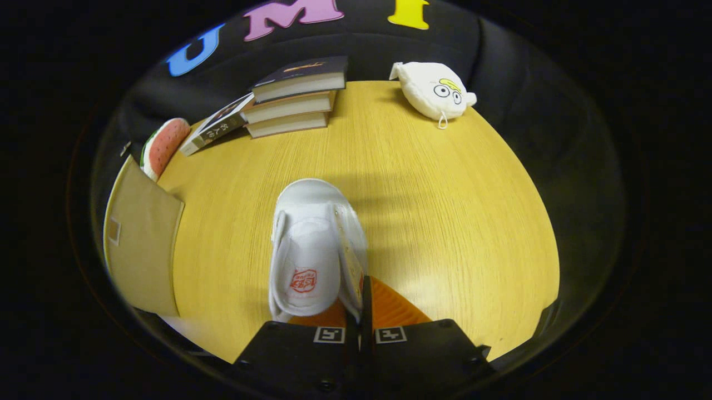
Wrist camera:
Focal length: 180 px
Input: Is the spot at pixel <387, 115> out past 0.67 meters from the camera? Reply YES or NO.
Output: NO
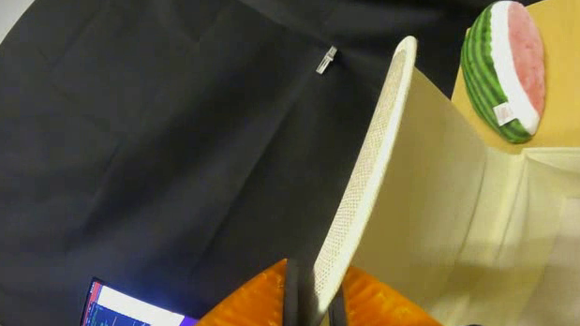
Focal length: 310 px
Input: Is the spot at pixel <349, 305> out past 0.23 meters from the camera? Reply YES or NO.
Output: NO
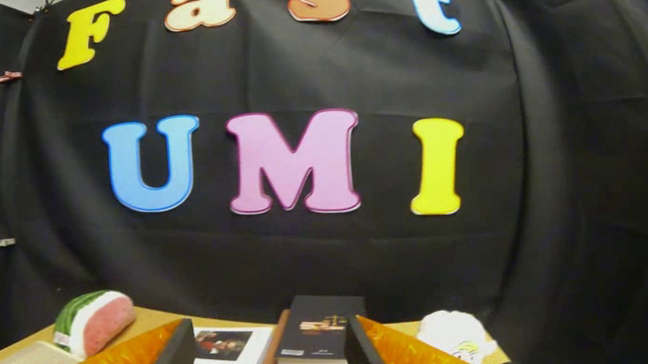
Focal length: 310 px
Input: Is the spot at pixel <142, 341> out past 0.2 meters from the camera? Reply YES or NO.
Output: NO
